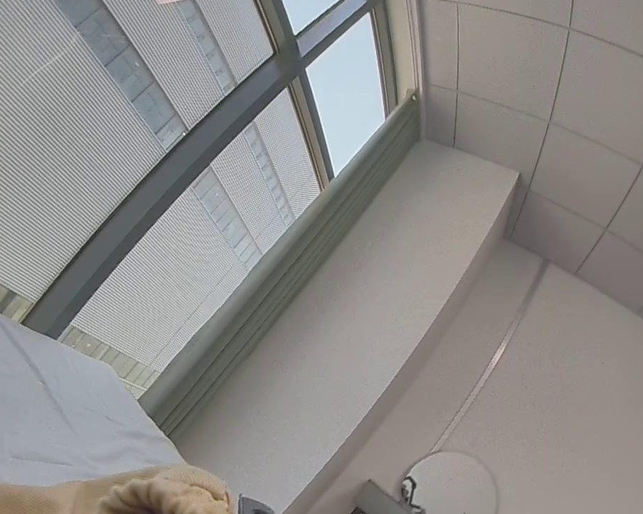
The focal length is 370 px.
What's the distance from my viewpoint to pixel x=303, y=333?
Estimated at 212.0 centimetres.

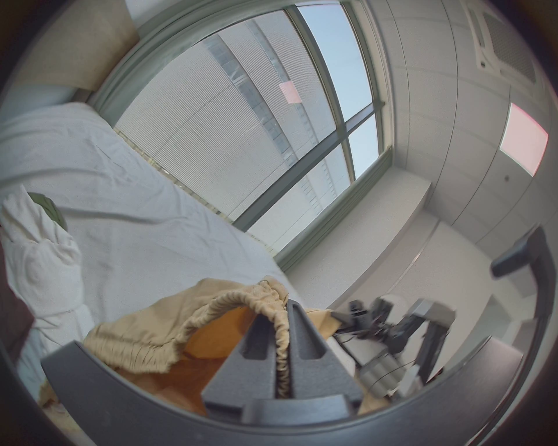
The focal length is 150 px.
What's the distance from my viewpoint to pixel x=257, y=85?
Estimated at 92.4 centimetres.

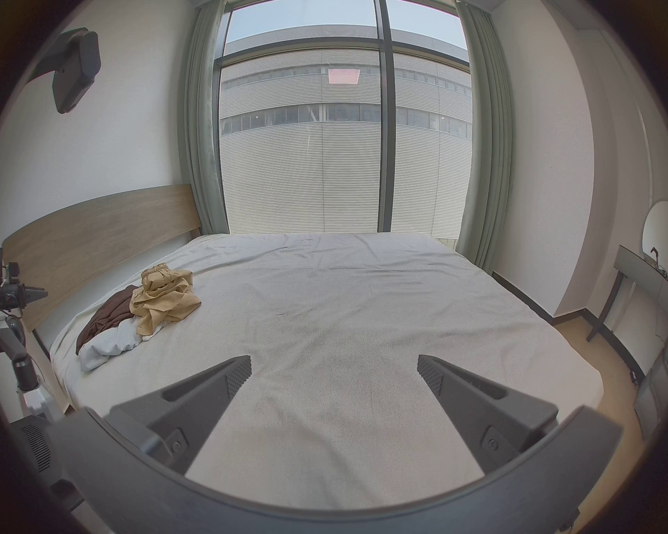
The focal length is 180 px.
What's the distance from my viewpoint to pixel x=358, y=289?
Estimated at 62.8 centimetres.

